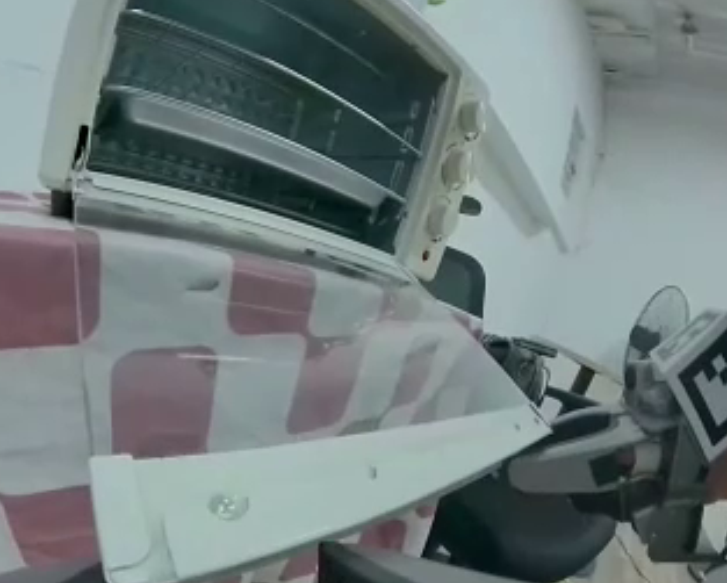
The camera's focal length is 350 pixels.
[INFO] depth order the point at [103, 358] vs the point at [335, 412] - farther: The point at [335, 412].
[INFO] sensor-to-point at [491, 224] distance: 1923 mm.
[INFO] line length the point at [365, 182] to the point at [233, 303]: 211 mm.
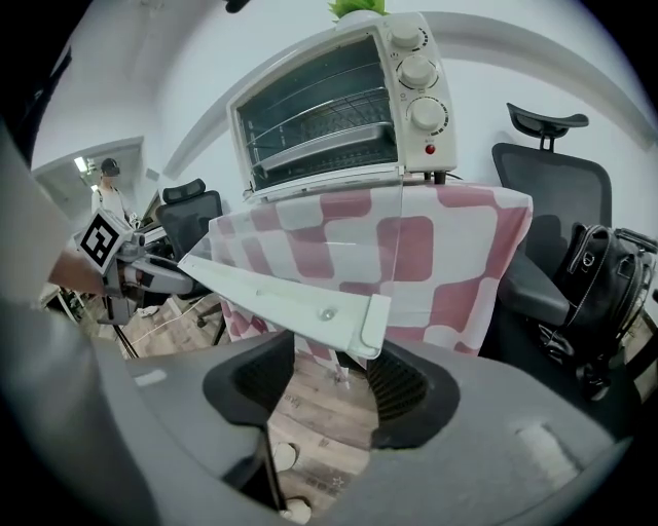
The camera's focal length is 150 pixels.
[INFO] depth order the point at [441, 182] vs the point at [364, 352] - farther: The point at [441, 182].
[INFO] sensor-to-point at [450, 243] distance: 148 mm.
[INFO] line length the point at [402, 367] to the point at [216, 327]: 1262 mm.
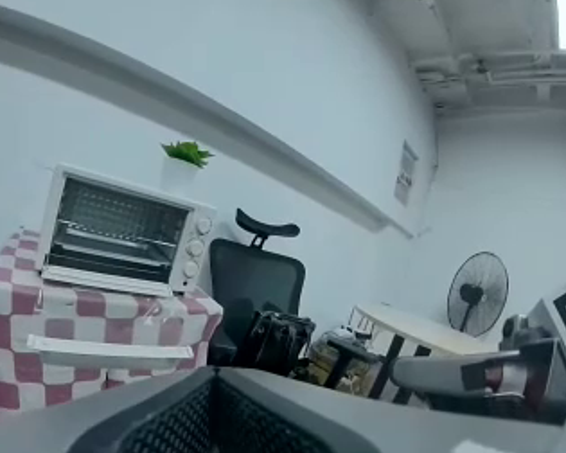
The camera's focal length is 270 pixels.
[INFO] depth order the point at [439, 308] vs the point at [35, 344] - farther: The point at [439, 308].
[INFO] sensor-to-point at [270, 79] distance: 1319 mm.
[INFO] line length the point at [412, 79] to the point at [439, 308]: 2297 mm.
